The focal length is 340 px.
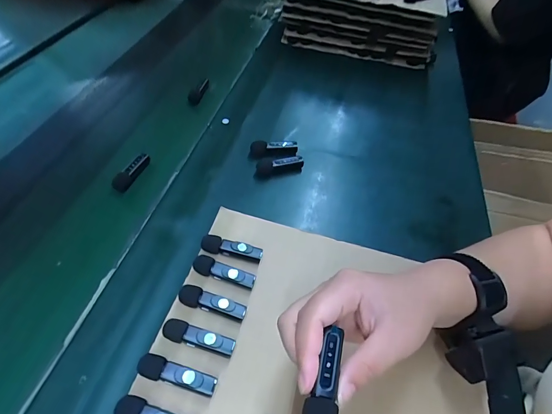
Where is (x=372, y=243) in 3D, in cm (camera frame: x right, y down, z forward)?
(11.4, 4.3, 40.0)

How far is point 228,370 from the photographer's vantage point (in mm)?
294

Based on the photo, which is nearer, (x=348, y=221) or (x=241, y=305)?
(x=241, y=305)

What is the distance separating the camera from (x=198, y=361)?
11.64 inches

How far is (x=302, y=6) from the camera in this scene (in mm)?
624

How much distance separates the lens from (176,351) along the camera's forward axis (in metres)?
0.297

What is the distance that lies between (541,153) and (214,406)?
78.4cm

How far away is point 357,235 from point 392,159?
176 mm

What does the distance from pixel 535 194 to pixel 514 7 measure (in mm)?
381

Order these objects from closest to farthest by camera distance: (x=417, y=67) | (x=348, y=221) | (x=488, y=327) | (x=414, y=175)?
(x=488, y=327), (x=348, y=221), (x=414, y=175), (x=417, y=67)

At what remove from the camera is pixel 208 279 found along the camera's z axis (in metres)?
0.344

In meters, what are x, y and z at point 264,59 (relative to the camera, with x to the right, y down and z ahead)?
(-0.023, -0.306, 0.705)

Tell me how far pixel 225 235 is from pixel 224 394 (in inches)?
5.98

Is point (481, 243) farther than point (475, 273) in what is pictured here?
Yes

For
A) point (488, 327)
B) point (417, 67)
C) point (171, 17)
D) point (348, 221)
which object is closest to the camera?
point (488, 327)

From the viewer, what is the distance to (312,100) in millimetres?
631

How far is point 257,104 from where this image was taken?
0.587m

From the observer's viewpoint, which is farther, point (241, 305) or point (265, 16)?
point (265, 16)

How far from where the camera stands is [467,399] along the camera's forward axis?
0.304m

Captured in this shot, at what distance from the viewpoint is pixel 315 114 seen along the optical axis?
58.1 centimetres

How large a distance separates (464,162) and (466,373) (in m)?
0.350

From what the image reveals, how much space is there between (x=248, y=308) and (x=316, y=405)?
0.467ft

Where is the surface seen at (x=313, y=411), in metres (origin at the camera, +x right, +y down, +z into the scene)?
(0.021, 0.119, 0.197)
